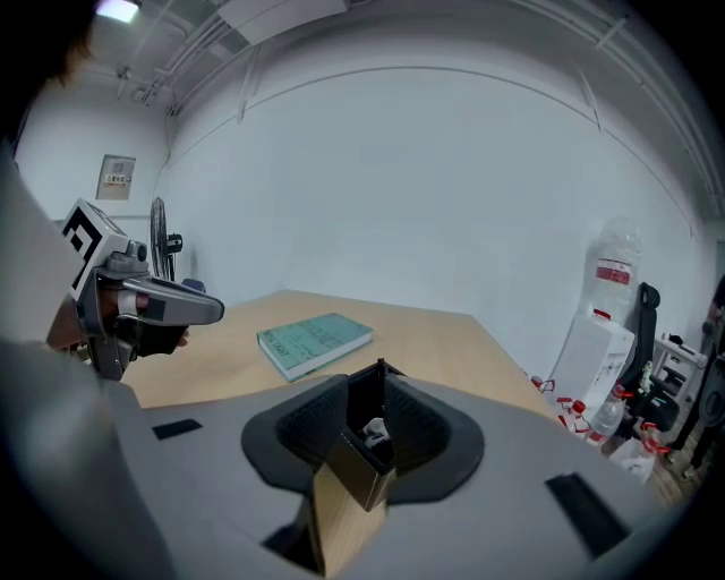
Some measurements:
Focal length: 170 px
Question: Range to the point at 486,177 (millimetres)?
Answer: ~586 millimetres

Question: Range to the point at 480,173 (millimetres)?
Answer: ~590 millimetres

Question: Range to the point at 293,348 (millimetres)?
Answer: ~333 millimetres

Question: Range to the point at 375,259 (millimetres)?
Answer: ~795 millimetres

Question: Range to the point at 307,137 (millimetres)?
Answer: ~746 millimetres

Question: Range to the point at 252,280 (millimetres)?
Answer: ~1008 millimetres

